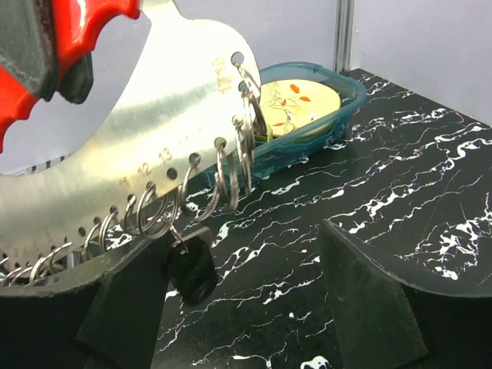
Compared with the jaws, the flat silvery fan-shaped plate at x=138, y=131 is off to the left.
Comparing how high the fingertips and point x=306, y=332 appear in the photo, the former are higher.
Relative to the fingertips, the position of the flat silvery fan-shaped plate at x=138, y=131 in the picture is higher.
